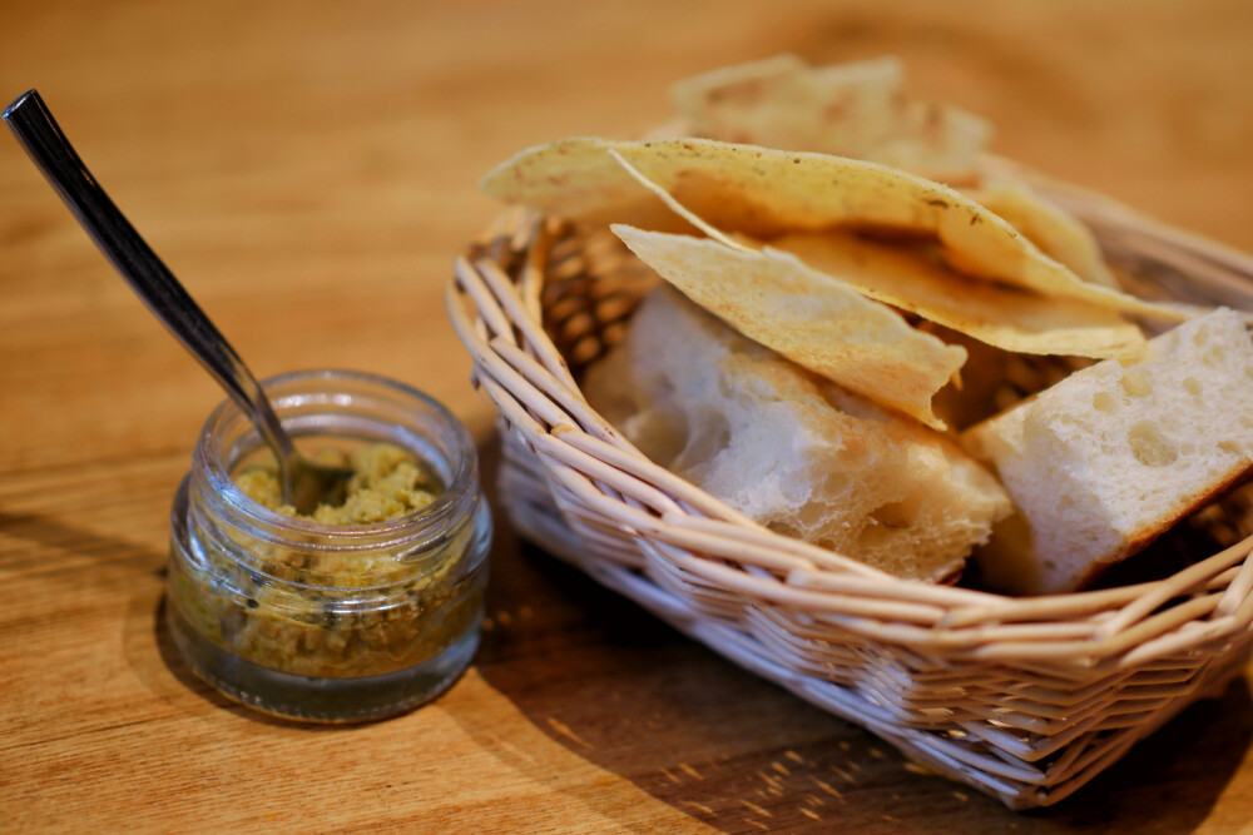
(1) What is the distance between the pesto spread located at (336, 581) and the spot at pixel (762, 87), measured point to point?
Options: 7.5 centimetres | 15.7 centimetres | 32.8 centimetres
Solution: 15.7 centimetres
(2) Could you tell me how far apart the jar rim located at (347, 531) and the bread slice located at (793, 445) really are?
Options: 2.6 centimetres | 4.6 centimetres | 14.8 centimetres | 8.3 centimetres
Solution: 8.3 centimetres
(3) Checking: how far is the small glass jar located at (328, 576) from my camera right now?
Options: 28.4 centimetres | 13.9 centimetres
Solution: 28.4 centimetres
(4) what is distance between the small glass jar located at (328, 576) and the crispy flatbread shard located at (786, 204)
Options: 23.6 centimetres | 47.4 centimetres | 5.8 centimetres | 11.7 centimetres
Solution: 11.7 centimetres
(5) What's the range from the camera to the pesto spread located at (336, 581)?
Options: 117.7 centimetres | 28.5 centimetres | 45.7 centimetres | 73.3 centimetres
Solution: 28.5 centimetres
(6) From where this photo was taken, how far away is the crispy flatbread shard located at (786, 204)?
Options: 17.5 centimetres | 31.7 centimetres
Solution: 31.7 centimetres
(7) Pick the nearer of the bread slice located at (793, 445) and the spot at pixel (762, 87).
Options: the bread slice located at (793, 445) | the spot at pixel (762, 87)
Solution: the bread slice located at (793, 445)
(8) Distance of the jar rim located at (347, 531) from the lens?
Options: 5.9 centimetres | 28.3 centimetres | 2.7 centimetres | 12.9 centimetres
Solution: 28.3 centimetres
